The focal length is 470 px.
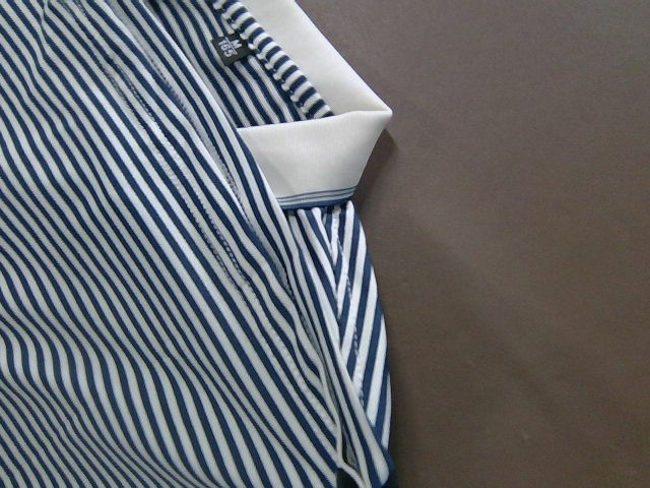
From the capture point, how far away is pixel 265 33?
0.710 feet

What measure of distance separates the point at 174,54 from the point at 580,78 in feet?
0.595

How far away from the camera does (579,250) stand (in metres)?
0.199

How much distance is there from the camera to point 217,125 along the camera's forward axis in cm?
20.6

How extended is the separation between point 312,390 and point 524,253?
106 millimetres

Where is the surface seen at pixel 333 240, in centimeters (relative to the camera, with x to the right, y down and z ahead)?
(0.3, -0.1, 19.8)

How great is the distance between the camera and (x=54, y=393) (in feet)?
0.685

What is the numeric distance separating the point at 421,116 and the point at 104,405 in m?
0.188

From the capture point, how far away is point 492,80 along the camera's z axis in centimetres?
20.9

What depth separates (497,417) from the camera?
196 millimetres

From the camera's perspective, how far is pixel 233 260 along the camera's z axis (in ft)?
0.646

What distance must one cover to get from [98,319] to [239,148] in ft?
0.327

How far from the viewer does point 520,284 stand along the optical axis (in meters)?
0.200

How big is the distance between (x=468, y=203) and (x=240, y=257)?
0.101 m

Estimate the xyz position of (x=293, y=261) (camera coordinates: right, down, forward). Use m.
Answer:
(-0.014, 0.008, 0.192)

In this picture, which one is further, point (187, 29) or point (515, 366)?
point (187, 29)

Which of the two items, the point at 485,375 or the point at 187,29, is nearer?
the point at 485,375

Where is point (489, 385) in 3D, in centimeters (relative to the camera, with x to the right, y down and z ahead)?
(6.8, 6.0, 19.7)

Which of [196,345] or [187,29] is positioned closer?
[196,345]

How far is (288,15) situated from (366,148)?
73 millimetres

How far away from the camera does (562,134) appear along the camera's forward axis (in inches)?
8.02
